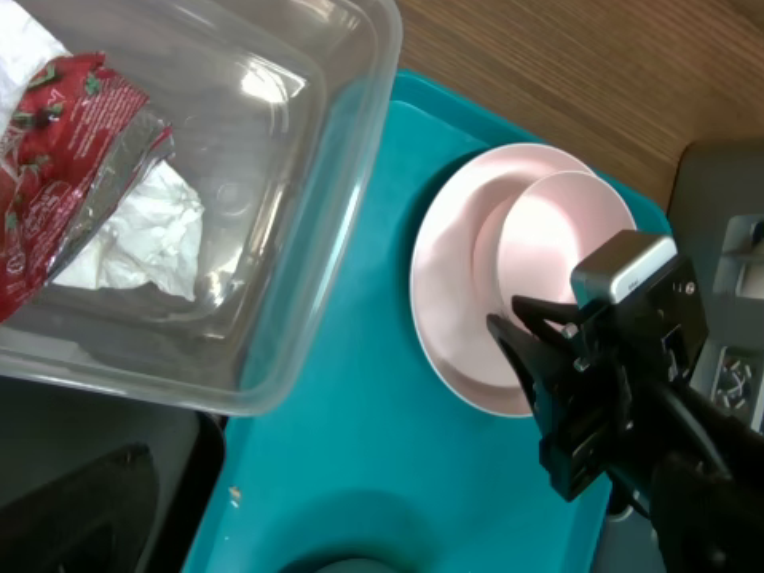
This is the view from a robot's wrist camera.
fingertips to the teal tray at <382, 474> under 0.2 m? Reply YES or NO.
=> NO
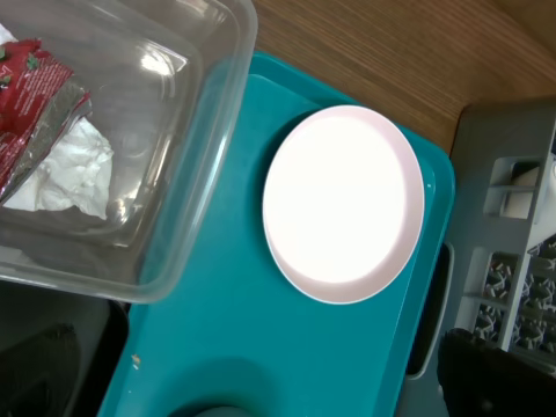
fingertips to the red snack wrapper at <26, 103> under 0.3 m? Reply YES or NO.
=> YES
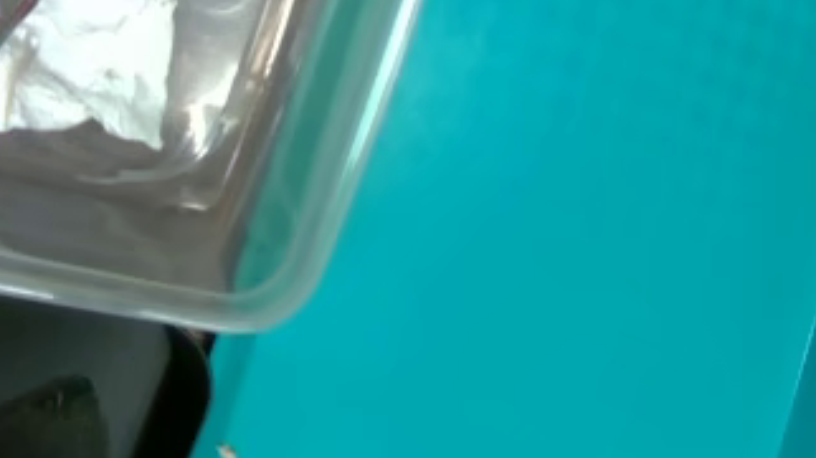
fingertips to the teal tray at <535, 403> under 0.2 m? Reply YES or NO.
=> NO
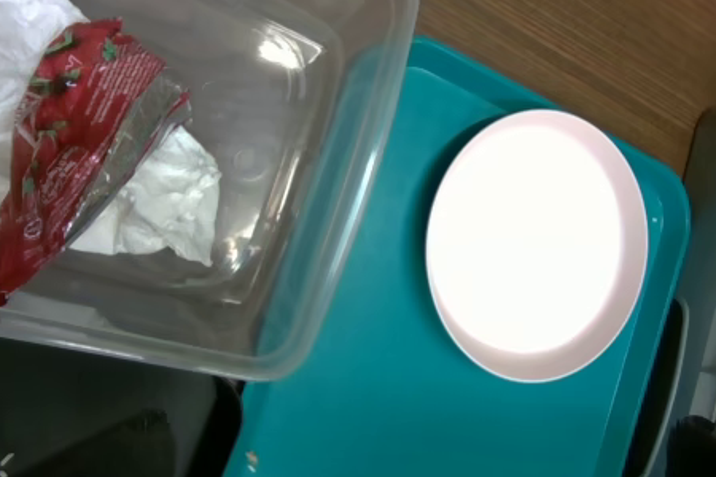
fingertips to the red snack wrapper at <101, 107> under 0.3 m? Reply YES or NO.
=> YES
